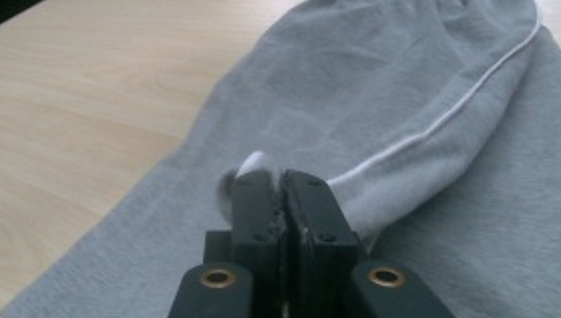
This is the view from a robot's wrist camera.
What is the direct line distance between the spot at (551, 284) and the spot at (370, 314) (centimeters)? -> approx. 16.3 cm
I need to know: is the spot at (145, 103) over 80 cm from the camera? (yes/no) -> no
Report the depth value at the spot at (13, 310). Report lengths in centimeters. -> approx. 20.7 cm
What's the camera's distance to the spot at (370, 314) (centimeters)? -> approx. 6.4 cm
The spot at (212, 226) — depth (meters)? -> approx. 0.233 m
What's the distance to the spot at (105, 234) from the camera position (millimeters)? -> approx. 239 mm
